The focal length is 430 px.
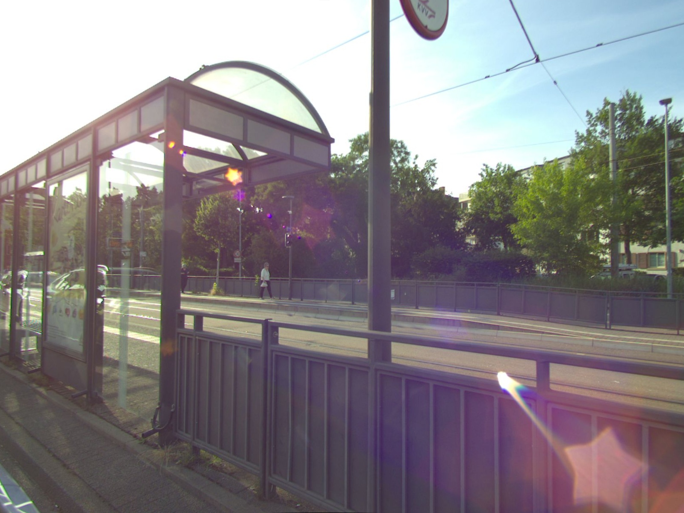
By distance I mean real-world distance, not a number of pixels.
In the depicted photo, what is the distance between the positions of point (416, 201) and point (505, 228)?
6.65 meters

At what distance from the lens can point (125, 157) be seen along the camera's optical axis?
368 cm

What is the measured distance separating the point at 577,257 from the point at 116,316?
861 inches

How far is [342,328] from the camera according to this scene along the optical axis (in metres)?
11.7

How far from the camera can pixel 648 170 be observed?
33661 millimetres

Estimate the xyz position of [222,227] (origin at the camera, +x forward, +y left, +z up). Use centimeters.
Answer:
(2200, 621, 145)

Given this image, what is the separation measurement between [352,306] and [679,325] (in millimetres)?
9690

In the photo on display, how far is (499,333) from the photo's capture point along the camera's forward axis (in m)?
10.4

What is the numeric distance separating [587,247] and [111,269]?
48.8 meters

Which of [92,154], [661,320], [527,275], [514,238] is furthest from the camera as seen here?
[514,238]

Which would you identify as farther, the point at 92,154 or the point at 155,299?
the point at 155,299

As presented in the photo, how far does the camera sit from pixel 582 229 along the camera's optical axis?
2401 centimetres

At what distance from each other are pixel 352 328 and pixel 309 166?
7.72 meters

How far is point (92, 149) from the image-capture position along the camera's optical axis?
382 cm

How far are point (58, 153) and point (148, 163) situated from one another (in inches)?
50.5

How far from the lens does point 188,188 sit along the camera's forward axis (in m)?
6.15

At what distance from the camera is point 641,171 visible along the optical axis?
36.1 meters

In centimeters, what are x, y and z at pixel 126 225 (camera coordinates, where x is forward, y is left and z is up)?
(345, 178, 25)

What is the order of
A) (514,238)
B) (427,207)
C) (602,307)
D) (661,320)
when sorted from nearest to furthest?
(661,320)
(602,307)
(514,238)
(427,207)

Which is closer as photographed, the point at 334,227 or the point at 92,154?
the point at 92,154

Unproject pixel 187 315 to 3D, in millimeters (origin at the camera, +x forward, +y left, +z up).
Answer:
(15304, 5600, -2072)

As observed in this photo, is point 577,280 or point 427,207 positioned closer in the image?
point 577,280

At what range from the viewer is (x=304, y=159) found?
4.12 meters
